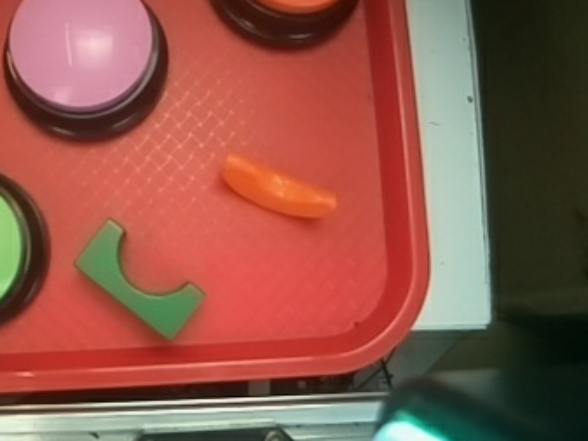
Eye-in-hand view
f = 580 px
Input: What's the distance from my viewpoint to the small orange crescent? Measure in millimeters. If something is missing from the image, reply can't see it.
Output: Maybe 298 mm.
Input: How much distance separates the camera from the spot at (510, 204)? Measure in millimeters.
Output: Approximately 349 mm.
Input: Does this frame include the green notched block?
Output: Yes
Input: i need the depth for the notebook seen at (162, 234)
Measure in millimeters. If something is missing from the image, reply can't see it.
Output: can't see it
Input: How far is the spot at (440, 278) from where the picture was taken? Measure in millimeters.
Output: Roughly 338 mm.
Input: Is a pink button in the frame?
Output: Yes
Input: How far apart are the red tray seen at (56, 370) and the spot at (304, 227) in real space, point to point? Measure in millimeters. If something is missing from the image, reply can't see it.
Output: I'd say 152 mm.
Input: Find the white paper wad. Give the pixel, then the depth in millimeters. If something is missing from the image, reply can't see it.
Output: can't see it
